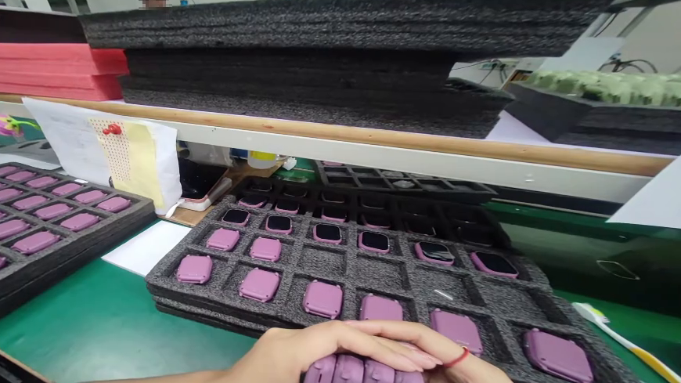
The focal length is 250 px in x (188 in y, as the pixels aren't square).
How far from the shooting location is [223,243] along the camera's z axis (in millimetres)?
291

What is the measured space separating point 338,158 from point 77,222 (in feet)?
1.278

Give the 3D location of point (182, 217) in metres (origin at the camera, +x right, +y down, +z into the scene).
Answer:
(-0.287, 0.057, 0.408)

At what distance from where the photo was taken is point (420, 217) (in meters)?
0.477

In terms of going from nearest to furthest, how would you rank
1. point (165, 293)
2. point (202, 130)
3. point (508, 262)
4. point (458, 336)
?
point (165, 293) → point (458, 336) → point (202, 130) → point (508, 262)

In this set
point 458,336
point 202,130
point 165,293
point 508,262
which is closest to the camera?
point 165,293

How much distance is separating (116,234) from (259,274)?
0.269 meters

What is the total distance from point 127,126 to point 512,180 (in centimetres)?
46.7

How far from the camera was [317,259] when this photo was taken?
32.8 centimetres

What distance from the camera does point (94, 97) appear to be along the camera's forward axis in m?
0.297

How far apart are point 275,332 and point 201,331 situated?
0.154 metres

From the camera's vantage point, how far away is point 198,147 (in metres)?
0.598

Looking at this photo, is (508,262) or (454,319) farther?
(508,262)

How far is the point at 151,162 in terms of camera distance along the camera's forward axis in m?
0.329

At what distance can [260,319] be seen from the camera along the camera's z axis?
21.8 cm

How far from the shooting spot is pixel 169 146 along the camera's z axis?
0.314 m

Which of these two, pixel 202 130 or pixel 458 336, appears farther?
pixel 202 130

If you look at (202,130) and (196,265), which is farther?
(202,130)

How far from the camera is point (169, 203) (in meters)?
0.367

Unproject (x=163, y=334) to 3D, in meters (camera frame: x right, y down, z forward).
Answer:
(-0.189, 0.214, 0.207)

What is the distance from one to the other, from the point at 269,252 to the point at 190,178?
0.872 feet

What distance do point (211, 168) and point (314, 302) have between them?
39.9 centimetres

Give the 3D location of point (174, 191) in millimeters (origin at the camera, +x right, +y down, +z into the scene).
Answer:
(-263, -10, 361)
